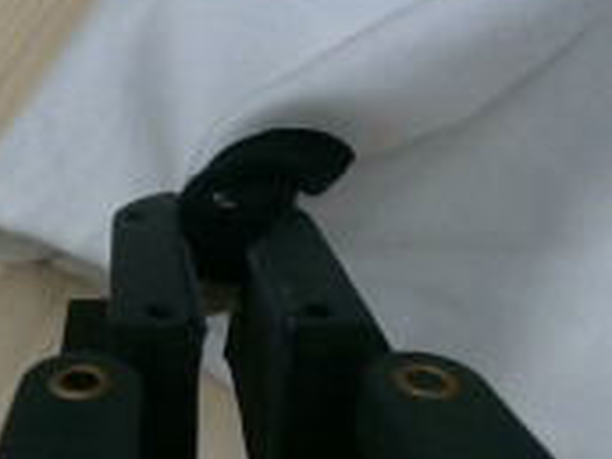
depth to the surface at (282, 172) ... 0.11 metres.
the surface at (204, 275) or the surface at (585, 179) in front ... The surface at (204, 275).
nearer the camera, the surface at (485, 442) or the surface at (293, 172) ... The surface at (485, 442).
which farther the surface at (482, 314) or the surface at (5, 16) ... The surface at (5, 16).
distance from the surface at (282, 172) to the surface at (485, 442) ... 0.05 metres.
